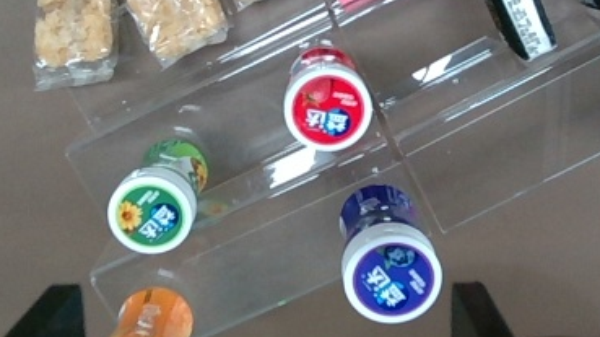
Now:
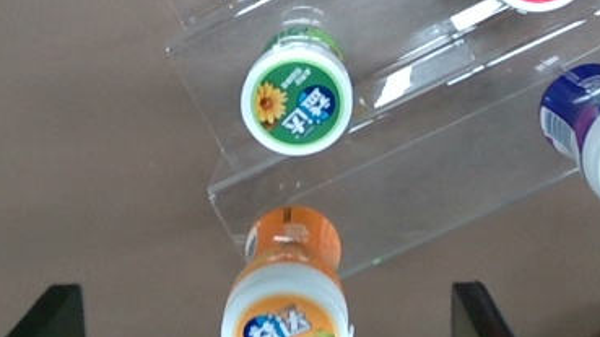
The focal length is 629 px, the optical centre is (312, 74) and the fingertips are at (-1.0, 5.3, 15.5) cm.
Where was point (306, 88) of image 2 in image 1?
[156, 205]
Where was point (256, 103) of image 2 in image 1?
[119, 215]
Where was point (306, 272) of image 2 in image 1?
out of view
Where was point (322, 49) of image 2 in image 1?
[170, 174]
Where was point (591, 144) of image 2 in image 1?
[344, 261]
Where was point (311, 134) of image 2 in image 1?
[161, 238]
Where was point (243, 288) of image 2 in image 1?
out of view
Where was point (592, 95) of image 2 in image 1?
[363, 217]
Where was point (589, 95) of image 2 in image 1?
[362, 216]
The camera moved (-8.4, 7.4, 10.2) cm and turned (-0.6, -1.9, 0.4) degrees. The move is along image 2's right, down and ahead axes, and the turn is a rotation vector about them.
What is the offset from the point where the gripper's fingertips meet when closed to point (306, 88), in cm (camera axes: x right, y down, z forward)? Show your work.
In image 1: (156, 205)
Lens distortion: small
Without the rotation = (156, 205) rotated by (0.6, 1.9, -0.4) degrees = (179, 198)
Parallax in x = 179 - 306 = -127 px
Pixels from centre = 179 - 312 = -133 px
Depth = (focal length * move right - pixels from centre * move ahead) / parallax = (629 * (-8.4) - (-133) * 10.2) / (-127) = (-5283.6 - (-1356.6)) / (-127) = -3927 / (-127) = 30.9 cm
Right of the camera = (x - centre x) * depth / focal length = (306 - 312) * 30.9 / 629 = -0.3 cm
Down from the camera = (y - centre y) * depth / focal length = (88 - 74) * 30.9 / 629 = 0.7 cm
From the fingertips = (right, down, depth) - fingertips = (-0.3, 0.7, 30.9) - (-1.0, 5.3, 15.5) = (0.7, -4.6, 15.4) cm
Would closing now pinch that exact spot? no
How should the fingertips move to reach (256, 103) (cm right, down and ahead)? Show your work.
In image 1: (119, 215)
Lens distortion: small
Without the rotation = (119, 215) rotated by (0.6, 1.9, -0.4) degrees = (143, 208)
Parallax in x = 143 - 256 = -113 px
Pixels from centre = 143 - 312 = -169 px
Depth = (focal length * move right - pixels from centre * move ahead) / parallax = (629 * (-8.4) - (-169) * 10.2) / (-113) = (-5283.6 - (-1723.8)) / (-113) = -3559.8 / (-113) = 31.5 cm
Right of the camera = (x - centre x) * depth / focal length = (256 - 312) * 31.5 / 629 = -2.8 cm
Down from the camera = (y - centre y) * depth / focal length = (103 - 74) * 31.5 / 629 = 1.5 cm
From the fingertips = (right, down, depth) - fingertips = (-2.8, 1.5, 31.5) - (-1.0, 5.3, 15.5) = (-1.8, -3.8, 16.0) cm
Would closing now pinch that exact spot? no
